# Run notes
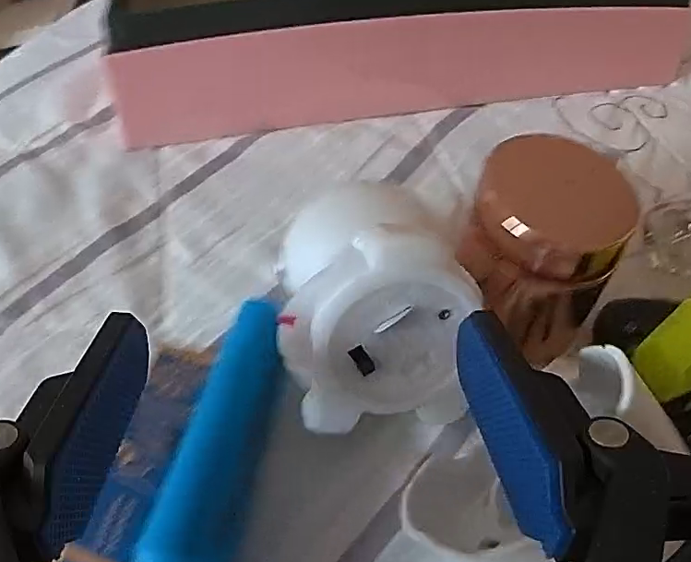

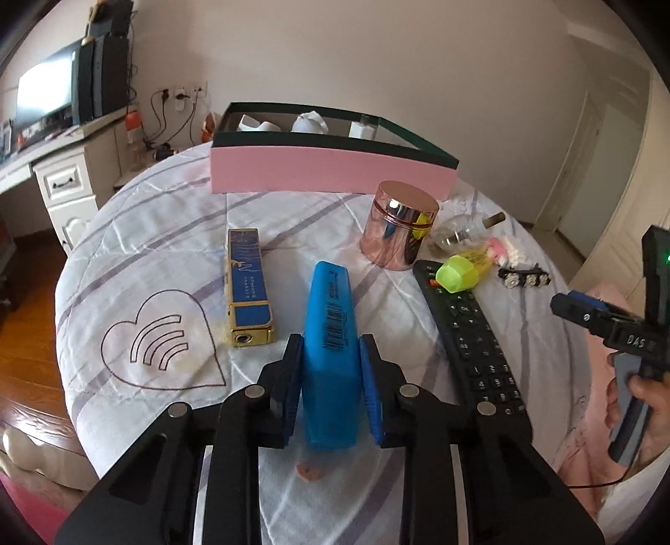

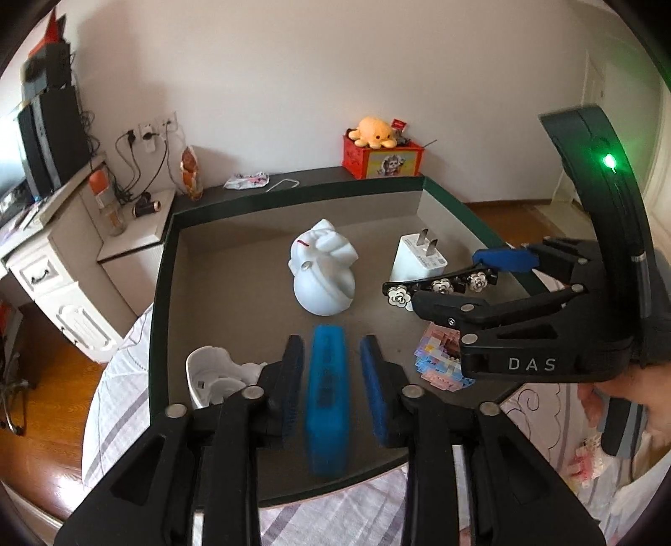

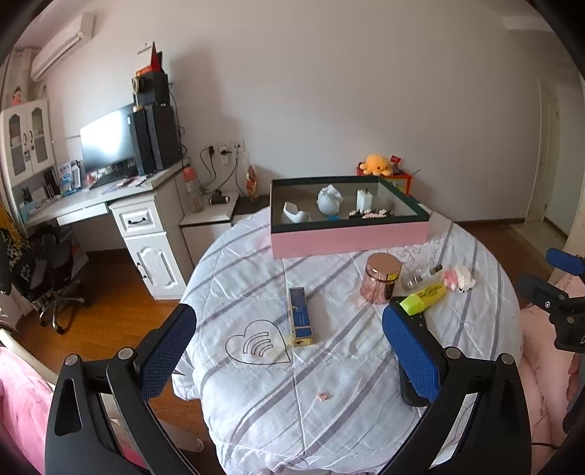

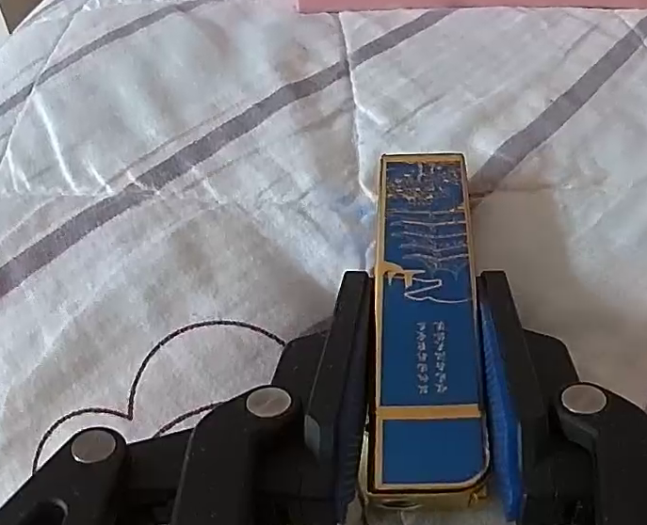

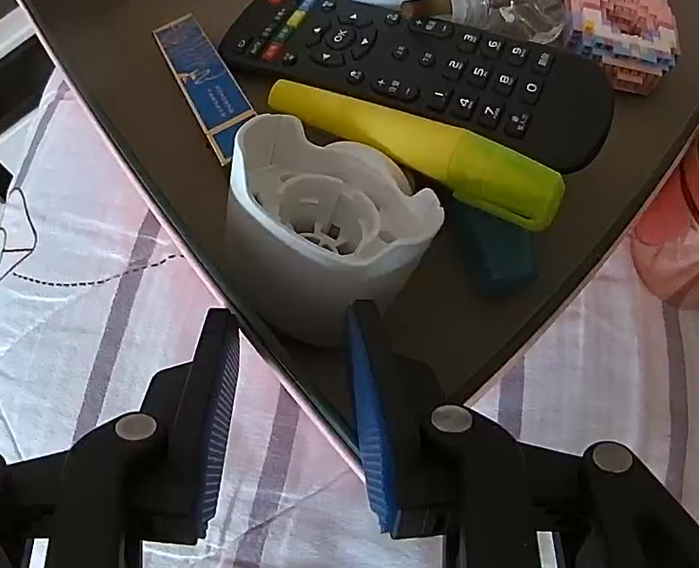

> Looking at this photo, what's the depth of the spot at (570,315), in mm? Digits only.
166
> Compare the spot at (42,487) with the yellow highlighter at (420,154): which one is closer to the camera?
spot at (42,487)
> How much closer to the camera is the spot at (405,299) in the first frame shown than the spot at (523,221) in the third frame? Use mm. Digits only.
1655
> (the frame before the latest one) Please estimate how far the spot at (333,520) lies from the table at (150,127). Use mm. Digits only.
120
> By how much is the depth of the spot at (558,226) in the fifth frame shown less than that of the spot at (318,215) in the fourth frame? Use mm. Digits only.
338
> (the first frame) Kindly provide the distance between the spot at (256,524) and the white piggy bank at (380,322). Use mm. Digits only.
59
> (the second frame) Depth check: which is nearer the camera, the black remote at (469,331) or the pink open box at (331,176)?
black remote
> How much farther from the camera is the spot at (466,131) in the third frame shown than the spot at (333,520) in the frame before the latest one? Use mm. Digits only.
1175
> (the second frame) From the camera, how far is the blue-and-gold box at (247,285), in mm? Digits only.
127
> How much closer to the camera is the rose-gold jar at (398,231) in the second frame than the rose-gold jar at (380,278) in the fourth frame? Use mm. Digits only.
82
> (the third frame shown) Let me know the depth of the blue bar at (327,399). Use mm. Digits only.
133
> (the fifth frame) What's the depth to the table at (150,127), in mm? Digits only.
156
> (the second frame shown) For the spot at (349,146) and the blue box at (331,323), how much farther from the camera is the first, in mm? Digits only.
109
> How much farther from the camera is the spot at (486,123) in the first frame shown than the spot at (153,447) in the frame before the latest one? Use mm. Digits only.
153
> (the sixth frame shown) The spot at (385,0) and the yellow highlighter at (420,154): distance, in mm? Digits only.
76
